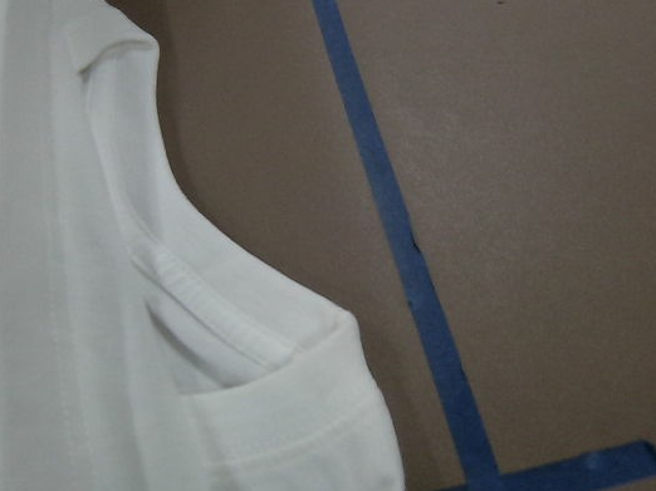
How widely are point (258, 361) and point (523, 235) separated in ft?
0.322

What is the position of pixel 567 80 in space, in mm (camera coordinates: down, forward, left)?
(-65, 229, -95)

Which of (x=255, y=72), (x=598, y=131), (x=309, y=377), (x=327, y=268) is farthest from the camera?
(x=255, y=72)

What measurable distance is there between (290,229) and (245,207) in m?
0.019

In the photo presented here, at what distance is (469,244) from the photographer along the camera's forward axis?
197 mm

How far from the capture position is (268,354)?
0.178m

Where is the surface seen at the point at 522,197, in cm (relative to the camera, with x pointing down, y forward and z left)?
(-1.7, 20.4, -6.9)

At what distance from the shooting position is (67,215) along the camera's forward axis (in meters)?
0.200

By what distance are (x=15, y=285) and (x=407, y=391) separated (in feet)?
0.413

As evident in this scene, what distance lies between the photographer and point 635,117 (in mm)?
219

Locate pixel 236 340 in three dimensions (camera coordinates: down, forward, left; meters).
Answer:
(0.030, 0.181, 0.028)

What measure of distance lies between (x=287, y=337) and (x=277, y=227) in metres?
0.042

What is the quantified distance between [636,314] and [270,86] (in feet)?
0.517

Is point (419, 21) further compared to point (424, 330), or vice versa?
point (419, 21)

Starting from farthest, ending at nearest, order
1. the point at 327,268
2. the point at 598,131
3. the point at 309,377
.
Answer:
1. the point at 598,131
2. the point at 327,268
3. the point at 309,377

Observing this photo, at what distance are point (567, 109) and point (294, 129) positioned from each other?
10.5 cm

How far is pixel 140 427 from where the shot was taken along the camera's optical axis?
0.169m

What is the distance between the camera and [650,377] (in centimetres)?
17.2

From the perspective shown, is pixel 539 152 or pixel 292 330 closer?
pixel 292 330

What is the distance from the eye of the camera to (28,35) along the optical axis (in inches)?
9.05

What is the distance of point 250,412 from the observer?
171 mm

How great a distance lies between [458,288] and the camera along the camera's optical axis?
189 mm

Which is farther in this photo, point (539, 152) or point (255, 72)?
point (255, 72)
